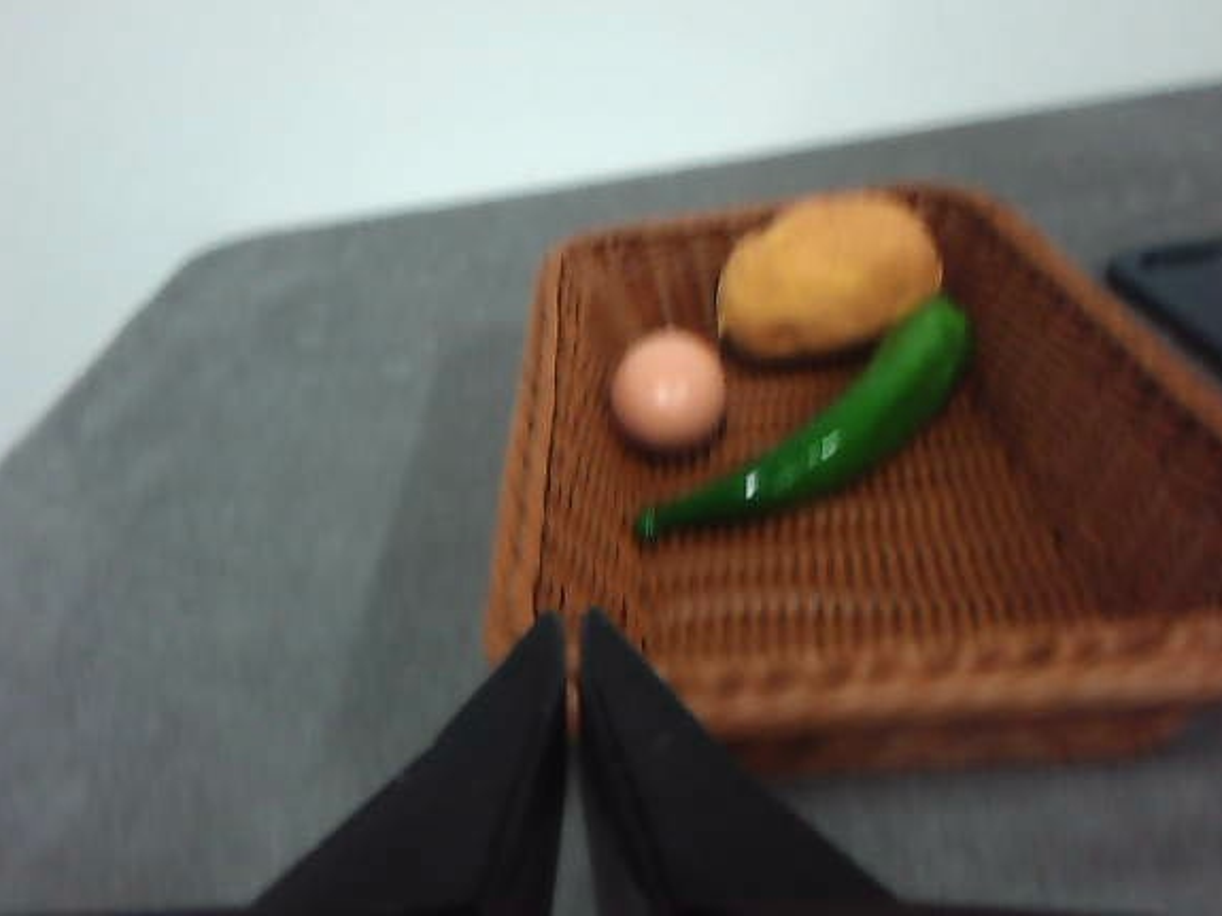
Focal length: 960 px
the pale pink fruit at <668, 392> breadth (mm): 43
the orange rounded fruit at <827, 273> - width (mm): 89
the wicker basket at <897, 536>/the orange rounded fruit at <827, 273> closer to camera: wicker basket
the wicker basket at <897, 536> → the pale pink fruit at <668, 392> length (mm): 92
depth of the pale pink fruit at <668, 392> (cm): 34.7
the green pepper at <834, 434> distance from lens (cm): 32.5
